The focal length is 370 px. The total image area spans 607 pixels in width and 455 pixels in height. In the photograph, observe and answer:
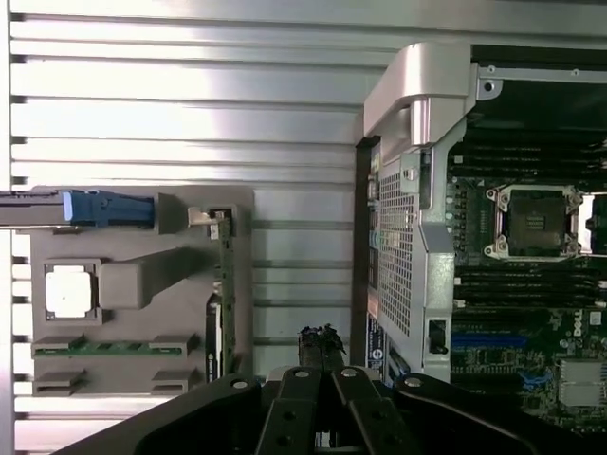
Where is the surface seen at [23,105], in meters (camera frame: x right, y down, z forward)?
(-0.279, -0.126, 0.369)

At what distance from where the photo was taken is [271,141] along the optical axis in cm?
37.5

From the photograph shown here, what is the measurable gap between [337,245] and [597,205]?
262mm

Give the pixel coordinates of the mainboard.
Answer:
(531, 321)

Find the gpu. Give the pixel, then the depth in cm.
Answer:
[225, 283], 30.4 cm

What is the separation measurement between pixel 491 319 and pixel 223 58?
1.224 feet

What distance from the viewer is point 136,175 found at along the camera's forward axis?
1.223 ft

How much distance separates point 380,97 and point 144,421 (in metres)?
0.24

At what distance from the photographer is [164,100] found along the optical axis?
37.1 cm

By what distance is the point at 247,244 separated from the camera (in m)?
0.37

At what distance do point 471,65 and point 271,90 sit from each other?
211 mm

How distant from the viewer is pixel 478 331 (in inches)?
14.50

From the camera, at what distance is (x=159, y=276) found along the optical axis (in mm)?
270

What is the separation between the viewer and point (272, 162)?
1.233 ft

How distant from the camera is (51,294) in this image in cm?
35.1

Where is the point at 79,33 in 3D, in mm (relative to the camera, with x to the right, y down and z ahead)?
(-223, -198, 368)
